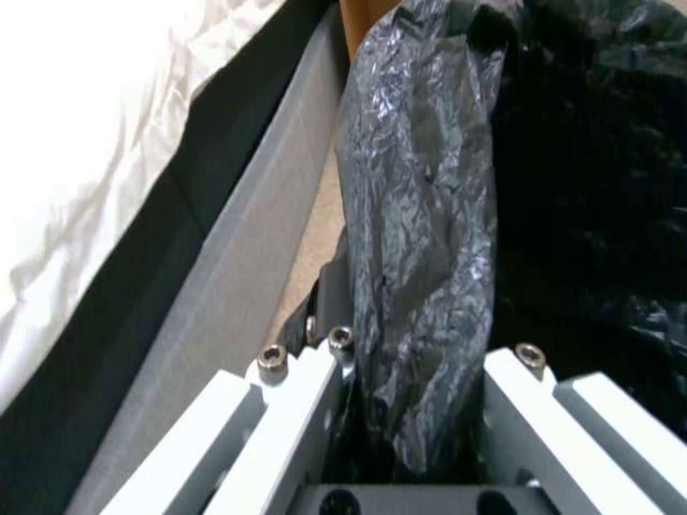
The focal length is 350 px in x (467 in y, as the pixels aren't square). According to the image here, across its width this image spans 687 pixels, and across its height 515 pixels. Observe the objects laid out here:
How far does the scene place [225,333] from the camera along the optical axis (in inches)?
21.33

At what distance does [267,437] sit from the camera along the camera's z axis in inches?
2.87

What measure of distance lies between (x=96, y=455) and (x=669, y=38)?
508mm

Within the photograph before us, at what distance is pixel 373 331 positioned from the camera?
3.66 inches

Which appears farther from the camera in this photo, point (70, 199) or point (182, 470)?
point (70, 199)

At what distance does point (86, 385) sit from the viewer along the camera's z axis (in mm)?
358

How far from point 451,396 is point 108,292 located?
41.5 centimetres

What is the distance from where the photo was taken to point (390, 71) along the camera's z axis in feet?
0.368

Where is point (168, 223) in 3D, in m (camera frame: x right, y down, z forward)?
(-0.239, -0.036, 0.475)

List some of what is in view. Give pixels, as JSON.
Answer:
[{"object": "crinkled black bag", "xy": [421, 214]}]

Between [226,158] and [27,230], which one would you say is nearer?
[27,230]

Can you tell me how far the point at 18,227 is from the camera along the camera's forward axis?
0.825 ft

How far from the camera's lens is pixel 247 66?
2.187 ft

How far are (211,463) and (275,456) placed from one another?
0.015m

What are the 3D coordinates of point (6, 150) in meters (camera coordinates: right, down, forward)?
(-0.239, -0.057, 0.245)

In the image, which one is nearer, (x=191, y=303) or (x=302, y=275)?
(x=191, y=303)

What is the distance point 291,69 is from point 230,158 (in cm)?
33.9

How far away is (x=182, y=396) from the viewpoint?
45.9cm
